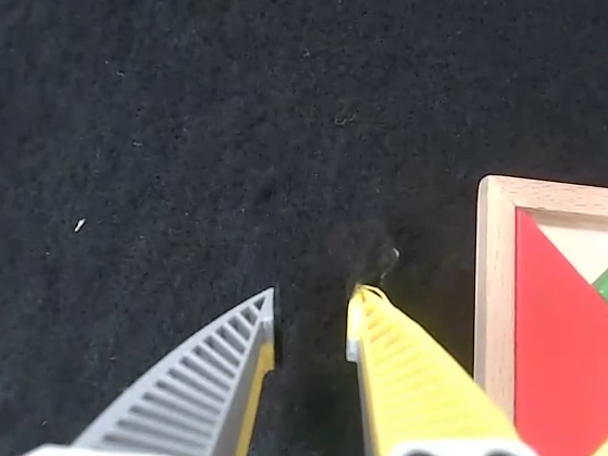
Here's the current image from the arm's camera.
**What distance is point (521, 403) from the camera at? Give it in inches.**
5.7

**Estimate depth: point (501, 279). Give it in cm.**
15.4

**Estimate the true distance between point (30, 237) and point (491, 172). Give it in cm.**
14.9

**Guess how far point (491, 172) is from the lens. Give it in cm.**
16.7

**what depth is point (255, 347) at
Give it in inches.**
4.4

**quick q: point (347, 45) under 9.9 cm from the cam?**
nope

